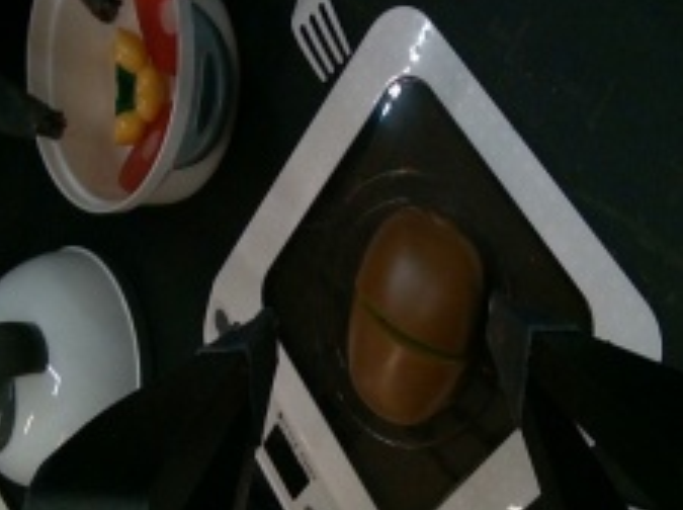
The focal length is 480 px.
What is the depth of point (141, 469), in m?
0.074
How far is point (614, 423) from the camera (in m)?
0.087
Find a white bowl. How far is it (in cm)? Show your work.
Location: (68, 53)
Endpoints: (28, 57), (235, 57)
Apparent span = 235 − 28 = 207 px
True span ≈ 11.5 cm
Depth = focal length × true span ÷ apparent span = 480 × 11.5 ÷ 207 = 26.7 cm
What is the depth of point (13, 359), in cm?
25.0
